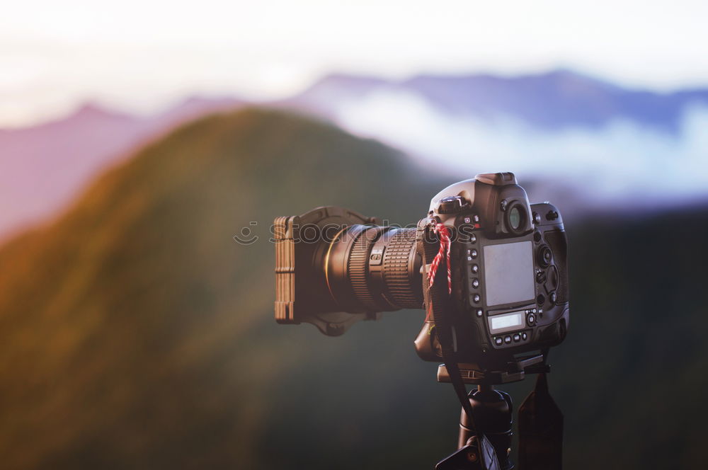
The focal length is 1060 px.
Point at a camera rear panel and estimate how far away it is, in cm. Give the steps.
Pixel: (513, 282)
Edges: (478, 214), (523, 350)
Size in the image = sqrt((523 - 478)**2 + (350 - 214)**2) = 143 px
Real size ~ 12.7 cm
Depth = focal length * real size / size in the image = 1060 * 12.7 / 143 = 94.1 cm
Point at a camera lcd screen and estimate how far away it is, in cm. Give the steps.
Pixel: (508, 272)
Edges: (505, 303), (512, 243)
Size in the image = sqrt((512 - 505)**2 + (303 - 243)**2) = 60 px
Real size ~ 5.4 cm
Depth = focal length * real size / size in the image = 1060 * 5.4 / 60 = 95.4 cm
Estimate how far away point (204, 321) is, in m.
1.404
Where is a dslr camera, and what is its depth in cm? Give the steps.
Pixel: (474, 277)
Edges: (276, 266), (567, 274)
Size in the image = sqrt((567 - 276)**2 + (274 - 266)**2) = 291 px
Real size ~ 26.5 cm
Depth = focal length * real size / size in the image = 1060 * 26.5 / 291 = 96.5 cm
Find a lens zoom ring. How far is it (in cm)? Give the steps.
Pixel: (361, 267)
Edges: (364, 228), (364, 306)
Size in the image = 306 - 228 = 78 px
Real size ~ 7.8 cm
Depth = focal length * real size / size in the image = 1060 * 7.8 / 78 = 106.0 cm
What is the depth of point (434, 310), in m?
0.915
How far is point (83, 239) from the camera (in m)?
1.375
